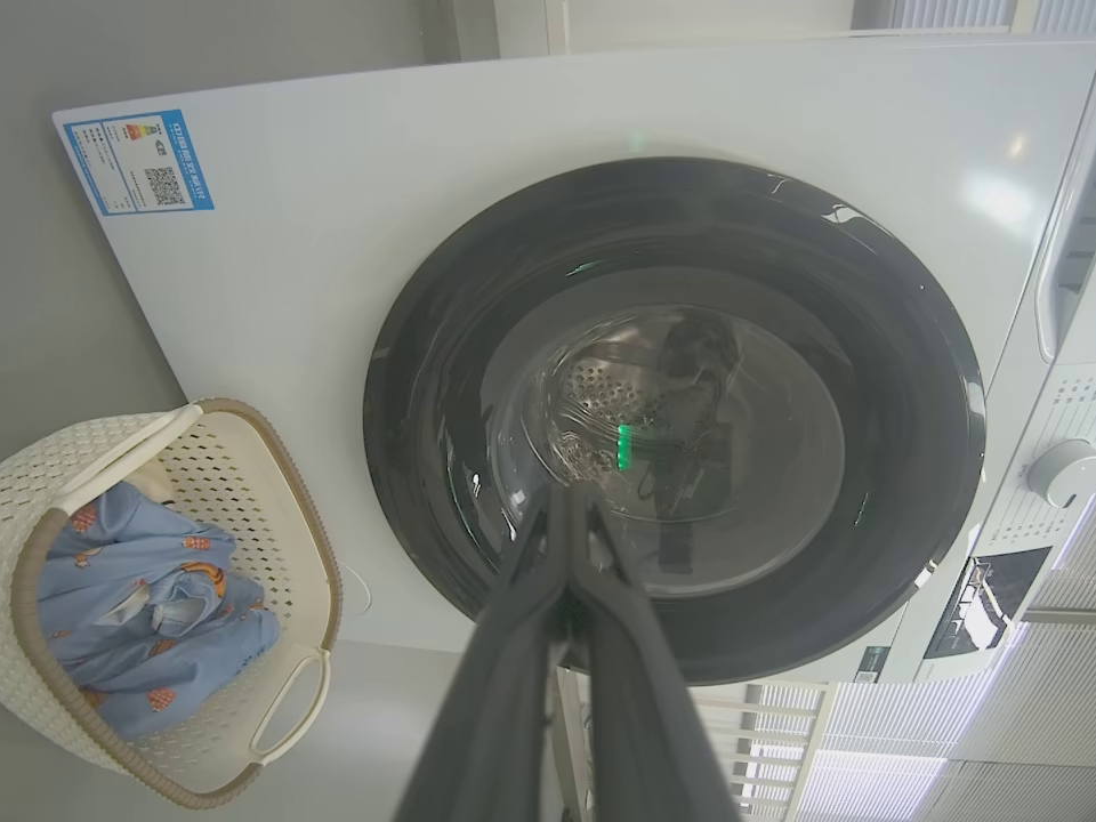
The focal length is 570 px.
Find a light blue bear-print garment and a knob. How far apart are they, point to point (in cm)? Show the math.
Light blue bear-print garment: pixel (159, 623), depth ≈ 41.6 cm
Knob: pixel (1072, 469), depth ≈ 41.1 cm
Gap across the image ≈ 69.8 cm
Depth gap = 41.6 − 41.1 = 0.5 cm
Total distance = √(gap across the image² + depth gap²) = √(69.8² + 0.5²) = 69.8 cm
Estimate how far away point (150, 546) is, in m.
0.382
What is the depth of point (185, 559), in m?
0.395
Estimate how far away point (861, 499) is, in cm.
43.3
